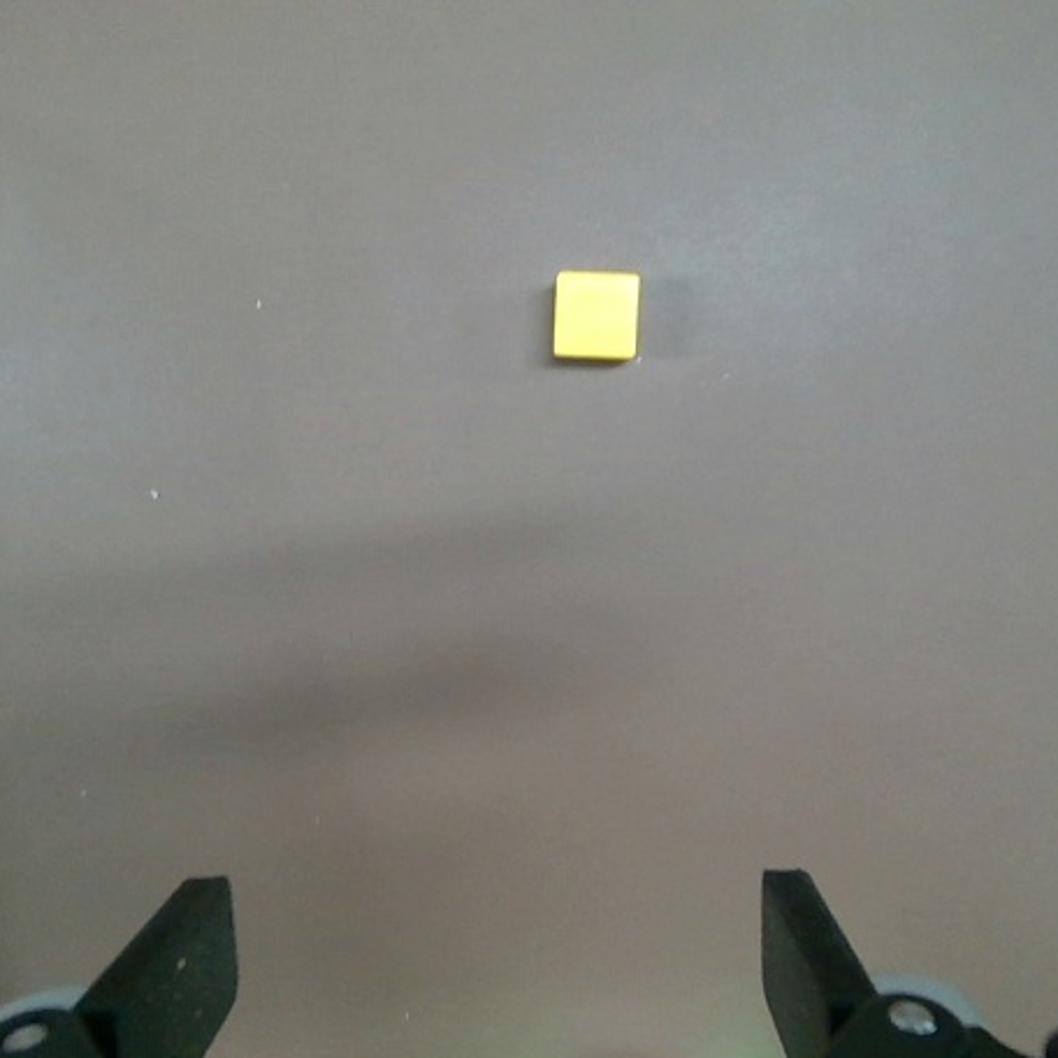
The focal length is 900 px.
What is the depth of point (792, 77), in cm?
56.1
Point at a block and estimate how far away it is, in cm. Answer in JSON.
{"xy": [595, 314], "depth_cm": 55.0}
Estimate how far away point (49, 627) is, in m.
0.652
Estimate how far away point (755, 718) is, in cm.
64.4
